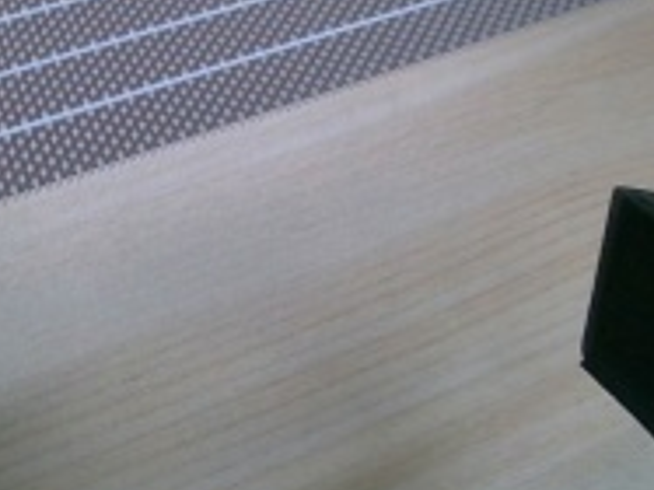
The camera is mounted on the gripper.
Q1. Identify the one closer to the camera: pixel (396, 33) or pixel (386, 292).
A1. Pixel (386, 292)

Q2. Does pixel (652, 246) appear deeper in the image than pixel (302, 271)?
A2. No

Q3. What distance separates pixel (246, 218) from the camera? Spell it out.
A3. Thirteen centimetres

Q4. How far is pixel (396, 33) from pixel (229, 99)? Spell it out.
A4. Four centimetres

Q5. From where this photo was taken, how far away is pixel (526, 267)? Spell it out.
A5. Fourteen centimetres

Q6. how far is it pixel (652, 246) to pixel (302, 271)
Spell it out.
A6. Six centimetres

